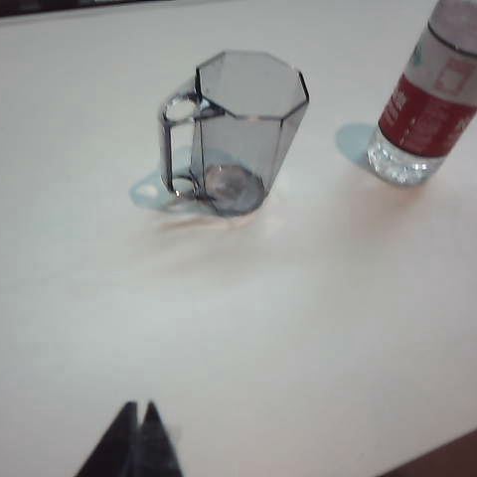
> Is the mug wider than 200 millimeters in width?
no
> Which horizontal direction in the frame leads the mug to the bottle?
right
